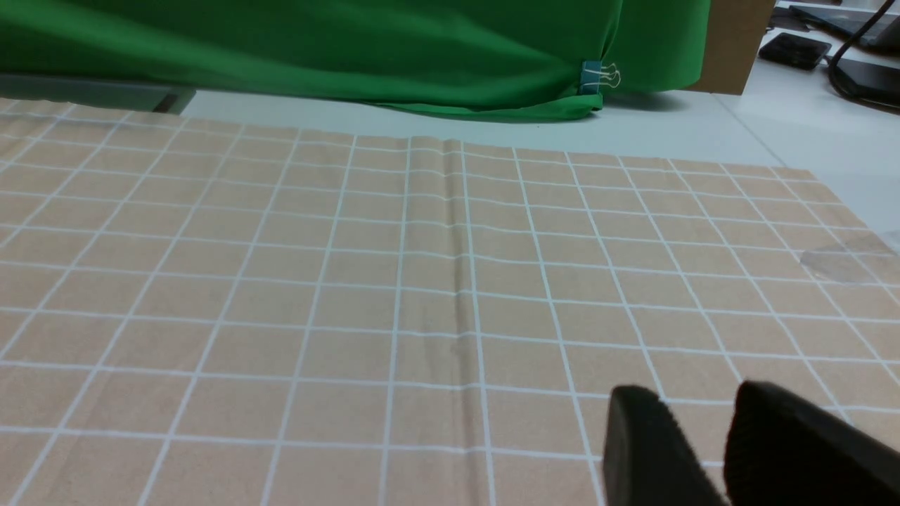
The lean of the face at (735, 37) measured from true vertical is 1 degree.
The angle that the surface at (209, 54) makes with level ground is 67 degrees.
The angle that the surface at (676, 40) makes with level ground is 90 degrees.
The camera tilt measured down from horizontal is 35 degrees.
